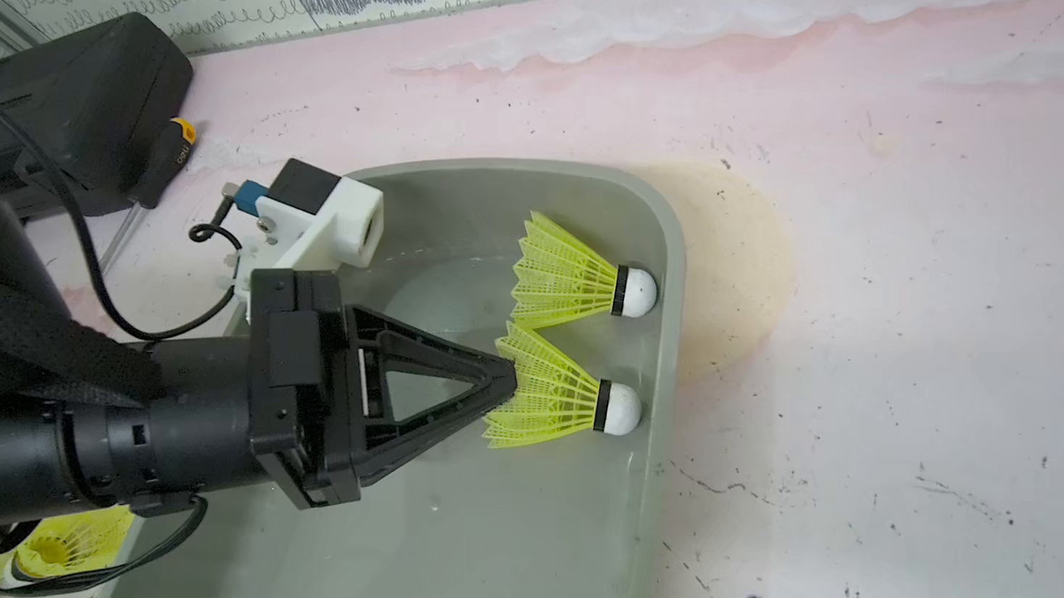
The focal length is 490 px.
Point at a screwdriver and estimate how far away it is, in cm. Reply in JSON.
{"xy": [171, 149], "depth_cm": 45.3}
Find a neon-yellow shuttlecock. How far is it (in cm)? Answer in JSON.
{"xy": [74, 542], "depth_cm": 31.7}
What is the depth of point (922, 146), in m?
0.290
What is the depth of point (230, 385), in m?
0.177
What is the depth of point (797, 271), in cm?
27.9
